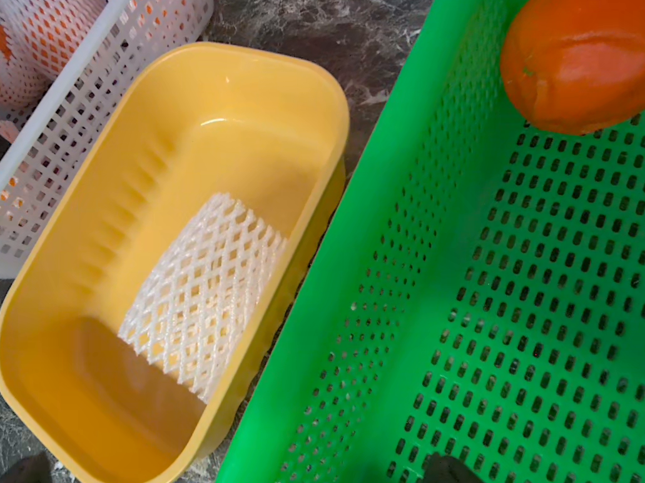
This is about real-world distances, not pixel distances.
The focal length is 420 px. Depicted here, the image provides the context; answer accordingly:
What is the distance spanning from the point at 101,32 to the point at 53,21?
11.9cm

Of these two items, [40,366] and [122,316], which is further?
[122,316]

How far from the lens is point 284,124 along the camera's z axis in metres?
0.298

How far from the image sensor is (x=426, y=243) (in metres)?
0.238

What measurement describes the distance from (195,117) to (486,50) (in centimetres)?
19.9

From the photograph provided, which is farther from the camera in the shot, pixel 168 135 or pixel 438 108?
pixel 168 135

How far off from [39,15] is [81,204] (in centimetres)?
17.1

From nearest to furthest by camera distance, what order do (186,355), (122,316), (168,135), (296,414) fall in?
1. (296,414)
2. (186,355)
3. (122,316)
4. (168,135)

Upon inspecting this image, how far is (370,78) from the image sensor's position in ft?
1.032

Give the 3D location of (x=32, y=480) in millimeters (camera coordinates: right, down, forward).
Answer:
(-59, 46, 76)

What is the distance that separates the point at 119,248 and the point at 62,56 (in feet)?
0.573

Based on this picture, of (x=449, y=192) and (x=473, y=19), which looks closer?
(x=473, y=19)

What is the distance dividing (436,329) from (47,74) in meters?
0.376

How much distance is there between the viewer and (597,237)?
248 millimetres

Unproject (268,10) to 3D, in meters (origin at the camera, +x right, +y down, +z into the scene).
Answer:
(-0.049, -0.186, 0.358)

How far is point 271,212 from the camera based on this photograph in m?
0.290

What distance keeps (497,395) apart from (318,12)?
284 millimetres

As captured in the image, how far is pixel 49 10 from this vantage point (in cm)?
30.4

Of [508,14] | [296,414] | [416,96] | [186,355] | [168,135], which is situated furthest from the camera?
[168,135]

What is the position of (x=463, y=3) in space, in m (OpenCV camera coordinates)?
(0.060, -0.099, 0.204)

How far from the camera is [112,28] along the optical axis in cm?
24.9

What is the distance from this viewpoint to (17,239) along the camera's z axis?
0.256m

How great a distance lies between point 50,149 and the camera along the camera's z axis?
24.4 cm
